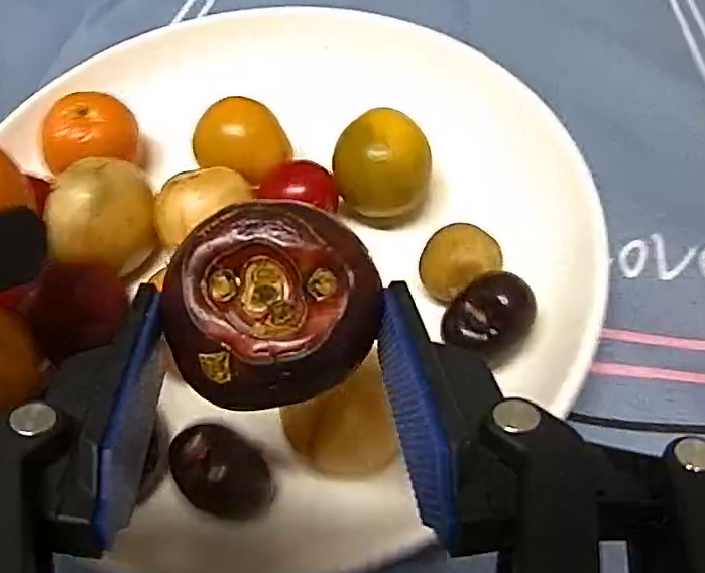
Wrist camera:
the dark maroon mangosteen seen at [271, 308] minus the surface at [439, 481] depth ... 1.1 inches.
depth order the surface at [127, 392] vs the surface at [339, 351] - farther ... The surface at [339, 351].
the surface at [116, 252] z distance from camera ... 8.1 inches.
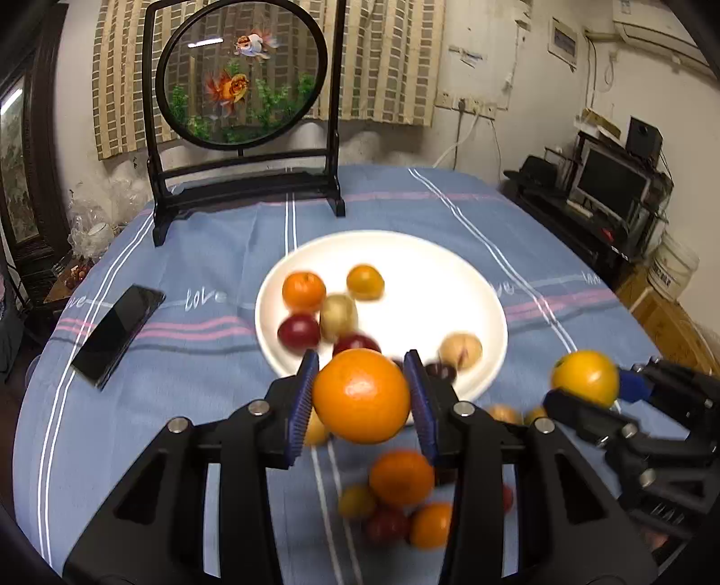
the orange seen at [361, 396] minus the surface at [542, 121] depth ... -37.9 inches.
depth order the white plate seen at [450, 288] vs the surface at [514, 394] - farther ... The white plate seen at [450, 288].
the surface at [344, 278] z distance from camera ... 13.0 inches.
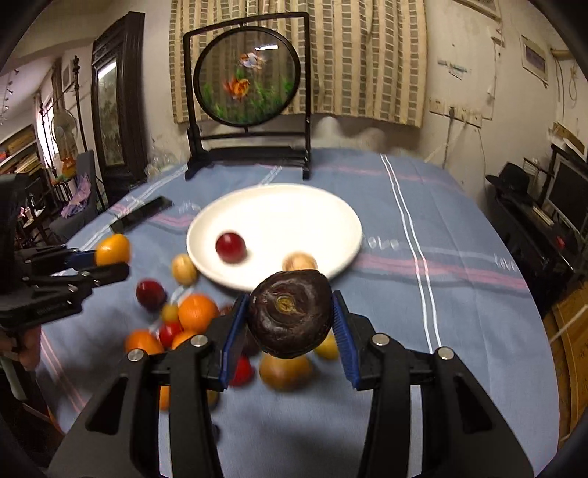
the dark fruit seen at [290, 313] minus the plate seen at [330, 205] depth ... -10.8 inches.
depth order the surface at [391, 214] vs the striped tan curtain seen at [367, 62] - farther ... The striped tan curtain seen at [367, 62].
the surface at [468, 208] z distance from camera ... 15.8 inches.
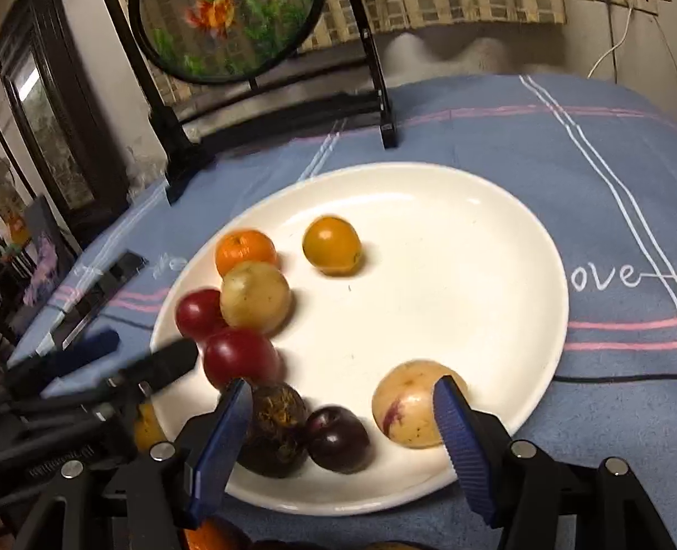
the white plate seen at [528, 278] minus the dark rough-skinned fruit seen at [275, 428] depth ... 1.3 inches.
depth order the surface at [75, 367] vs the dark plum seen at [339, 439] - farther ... The surface at [75, 367].
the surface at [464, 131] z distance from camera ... 13.6 inches.
